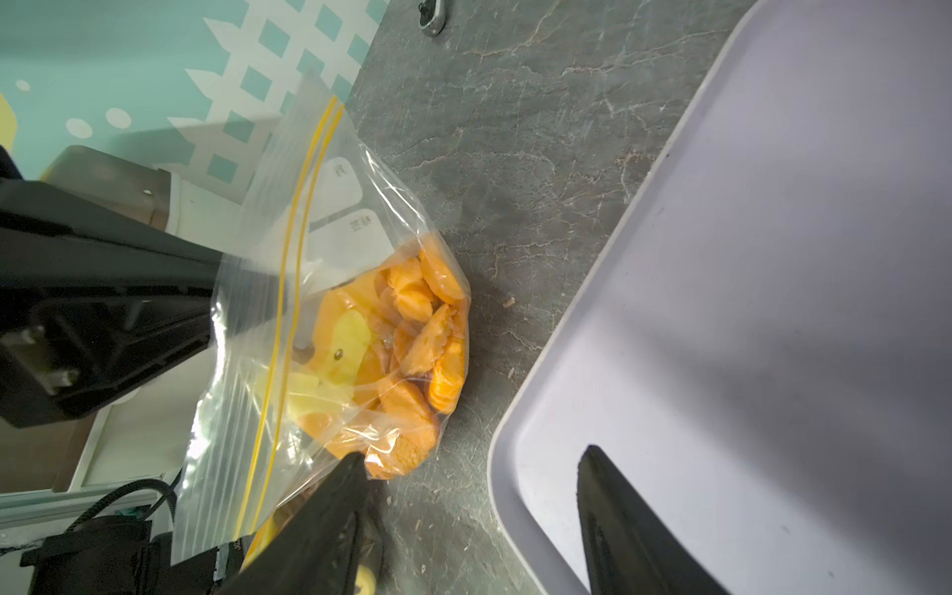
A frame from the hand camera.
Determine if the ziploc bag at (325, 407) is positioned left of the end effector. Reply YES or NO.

YES

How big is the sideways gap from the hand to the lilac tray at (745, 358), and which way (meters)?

right 0.107 meters

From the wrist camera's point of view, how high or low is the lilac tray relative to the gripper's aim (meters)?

up 0.007 meters

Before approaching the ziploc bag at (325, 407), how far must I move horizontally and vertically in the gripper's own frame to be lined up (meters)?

left 0.064 meters and down 0.023 meters

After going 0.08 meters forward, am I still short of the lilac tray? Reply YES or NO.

NO

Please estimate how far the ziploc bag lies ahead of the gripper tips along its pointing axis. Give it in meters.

around 0.048 meters

